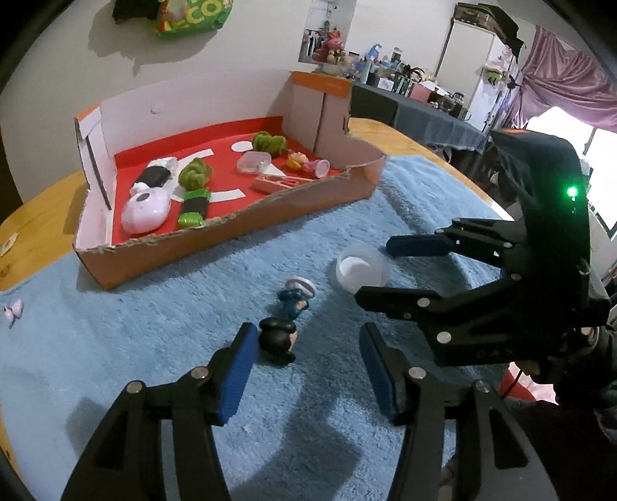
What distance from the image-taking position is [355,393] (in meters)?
0.12

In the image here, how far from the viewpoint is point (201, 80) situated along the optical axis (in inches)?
8.22

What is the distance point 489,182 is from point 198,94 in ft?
8.99

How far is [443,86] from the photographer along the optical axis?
1.32m

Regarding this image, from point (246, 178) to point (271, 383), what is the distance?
0.668ft

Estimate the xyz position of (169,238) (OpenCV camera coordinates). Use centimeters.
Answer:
(-8.2, -1.7, 12.1)

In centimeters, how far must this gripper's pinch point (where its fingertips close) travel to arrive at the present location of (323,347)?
1.9

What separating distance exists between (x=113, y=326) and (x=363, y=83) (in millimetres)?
1443

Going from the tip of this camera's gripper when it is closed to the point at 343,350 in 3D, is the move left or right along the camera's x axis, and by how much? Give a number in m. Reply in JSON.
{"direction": "right", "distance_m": 0.021}

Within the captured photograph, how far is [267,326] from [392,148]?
0.43 meters

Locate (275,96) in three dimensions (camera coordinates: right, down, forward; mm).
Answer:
(-50, -252, 279)

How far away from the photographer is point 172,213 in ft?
0.60

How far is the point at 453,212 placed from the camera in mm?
272

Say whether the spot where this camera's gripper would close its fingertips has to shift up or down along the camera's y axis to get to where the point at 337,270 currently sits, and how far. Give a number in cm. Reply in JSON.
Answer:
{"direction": "up", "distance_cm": 3.3}

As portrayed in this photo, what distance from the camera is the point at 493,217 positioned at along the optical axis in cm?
30.3

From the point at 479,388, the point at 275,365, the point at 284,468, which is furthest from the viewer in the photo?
the point at 275,365

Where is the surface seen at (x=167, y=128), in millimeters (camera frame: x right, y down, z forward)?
(-185, -182, 229)

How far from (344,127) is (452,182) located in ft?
0.79

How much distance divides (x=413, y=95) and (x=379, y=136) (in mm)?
1212

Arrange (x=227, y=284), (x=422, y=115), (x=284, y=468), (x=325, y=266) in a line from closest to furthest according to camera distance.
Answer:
(x=284, y=468), (x=227, y=284), (x=325, y=266), (x=422, y=115)

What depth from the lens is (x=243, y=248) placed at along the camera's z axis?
6.97 inches

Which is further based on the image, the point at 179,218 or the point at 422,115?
the point at 422,115

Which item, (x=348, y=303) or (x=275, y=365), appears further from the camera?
(x=348, y=303)

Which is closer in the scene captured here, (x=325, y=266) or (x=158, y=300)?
(x=158, y=300)

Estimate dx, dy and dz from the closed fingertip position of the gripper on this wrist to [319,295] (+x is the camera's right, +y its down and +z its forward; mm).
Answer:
(7, -15, 32)

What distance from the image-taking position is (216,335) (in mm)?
132

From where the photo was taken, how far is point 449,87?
1278 millimetres
